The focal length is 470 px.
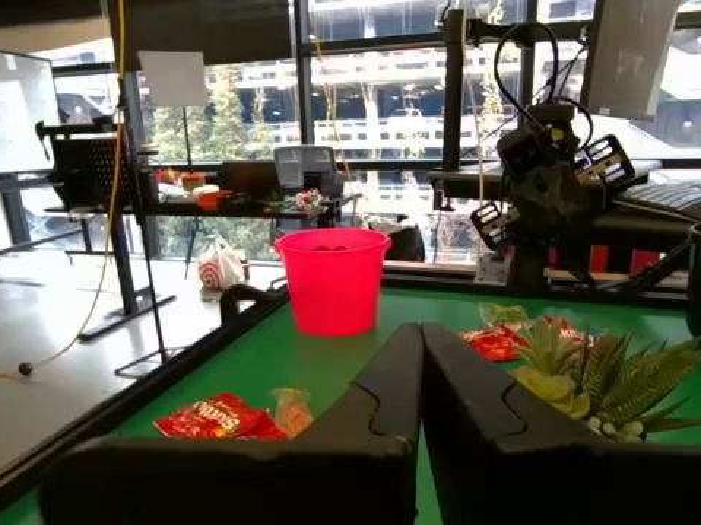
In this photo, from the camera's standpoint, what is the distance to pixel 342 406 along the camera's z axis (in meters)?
0.07

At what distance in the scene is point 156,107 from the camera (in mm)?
3381

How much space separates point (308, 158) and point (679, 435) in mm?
2454

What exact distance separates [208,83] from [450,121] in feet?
9.28

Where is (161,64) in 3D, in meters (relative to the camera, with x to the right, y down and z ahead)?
(-1.326, -1.387, 3.333)

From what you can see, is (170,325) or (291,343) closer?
(291,343)

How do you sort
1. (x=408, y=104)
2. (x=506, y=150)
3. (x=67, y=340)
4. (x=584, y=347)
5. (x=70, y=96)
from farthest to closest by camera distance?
(x=70, y=96)
(x=408, y=104)
(x=67, y=340)
(x=506, y=150)
(x=584, y=347)

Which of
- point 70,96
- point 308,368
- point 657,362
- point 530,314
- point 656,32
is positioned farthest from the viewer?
point 70,96

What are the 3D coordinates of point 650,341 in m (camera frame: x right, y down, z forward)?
(0.363, 0.096, 0.559)

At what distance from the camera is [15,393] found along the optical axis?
2.16 metres

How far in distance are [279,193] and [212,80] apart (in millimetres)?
1801

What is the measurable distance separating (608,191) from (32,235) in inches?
180.47

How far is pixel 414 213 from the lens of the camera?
141.20 inches

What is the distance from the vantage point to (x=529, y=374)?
0.34 metres

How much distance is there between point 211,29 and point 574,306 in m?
3.58

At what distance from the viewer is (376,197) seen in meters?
3.66

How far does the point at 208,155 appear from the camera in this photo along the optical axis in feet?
12.47

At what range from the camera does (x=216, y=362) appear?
1.791 feet

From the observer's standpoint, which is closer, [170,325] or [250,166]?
[250,166]

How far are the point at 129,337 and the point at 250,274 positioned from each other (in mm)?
1134

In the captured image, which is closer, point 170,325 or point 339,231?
point 339,231

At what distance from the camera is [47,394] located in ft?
7.04

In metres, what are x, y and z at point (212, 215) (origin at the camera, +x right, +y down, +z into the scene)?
(-0.638, -0.219, 2.202)
